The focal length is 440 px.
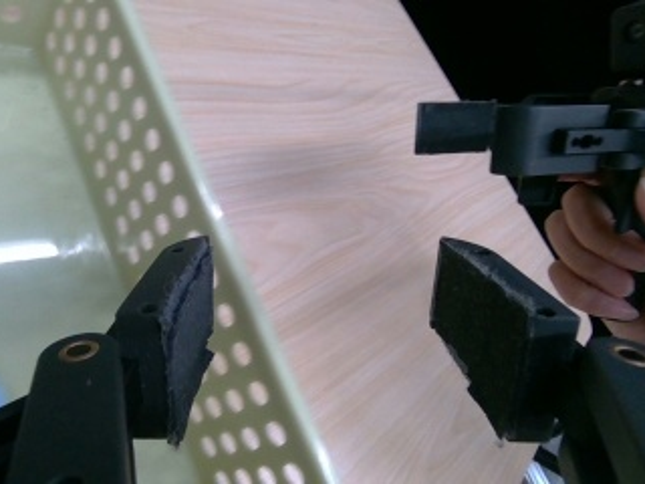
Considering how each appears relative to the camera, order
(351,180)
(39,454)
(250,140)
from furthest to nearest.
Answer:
1. (351,180)
2. (250,140)
3. (39,454)

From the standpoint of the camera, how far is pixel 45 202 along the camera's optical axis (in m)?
0.20

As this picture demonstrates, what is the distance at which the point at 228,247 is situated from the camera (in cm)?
15.6

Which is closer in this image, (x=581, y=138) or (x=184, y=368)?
(x=184, y=368)

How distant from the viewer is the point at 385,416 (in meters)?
0.29

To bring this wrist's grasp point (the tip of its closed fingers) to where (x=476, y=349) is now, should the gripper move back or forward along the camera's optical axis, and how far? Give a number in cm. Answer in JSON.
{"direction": "back", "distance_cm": 2.8}

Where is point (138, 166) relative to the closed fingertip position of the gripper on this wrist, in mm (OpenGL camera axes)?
(-78, 40, -66)

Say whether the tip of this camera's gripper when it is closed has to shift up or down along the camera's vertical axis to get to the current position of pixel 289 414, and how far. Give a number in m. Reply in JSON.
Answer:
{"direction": "down", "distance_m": 0.051}

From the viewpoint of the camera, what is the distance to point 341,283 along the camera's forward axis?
0.31 m

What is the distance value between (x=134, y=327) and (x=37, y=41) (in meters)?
0.23

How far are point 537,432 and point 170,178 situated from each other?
0.14 meters

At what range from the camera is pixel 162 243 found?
178mm

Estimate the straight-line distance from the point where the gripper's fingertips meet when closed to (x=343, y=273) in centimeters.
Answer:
20.4

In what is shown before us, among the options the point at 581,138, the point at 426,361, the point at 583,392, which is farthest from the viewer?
the point at 426,361

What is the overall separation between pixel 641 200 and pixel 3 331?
0.27m

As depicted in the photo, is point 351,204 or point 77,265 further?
point 351,204

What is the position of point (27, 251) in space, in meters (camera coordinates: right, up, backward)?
(-0.132, -0.004, -0.184)

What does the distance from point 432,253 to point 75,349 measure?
370 mm

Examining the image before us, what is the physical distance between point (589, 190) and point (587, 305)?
0.06 m

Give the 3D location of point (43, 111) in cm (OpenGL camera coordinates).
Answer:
(-14.4, 6.7, -21.3)

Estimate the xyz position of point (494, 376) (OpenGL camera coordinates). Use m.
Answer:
(0.030, -0.024, -0.079)

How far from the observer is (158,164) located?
0.17 metres

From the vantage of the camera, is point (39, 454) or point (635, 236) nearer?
point (39, 454)

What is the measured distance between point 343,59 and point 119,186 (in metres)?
0.33

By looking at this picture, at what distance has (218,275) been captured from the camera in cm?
15.8

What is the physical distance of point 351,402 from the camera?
273 millimetres

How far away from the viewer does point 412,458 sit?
287mm
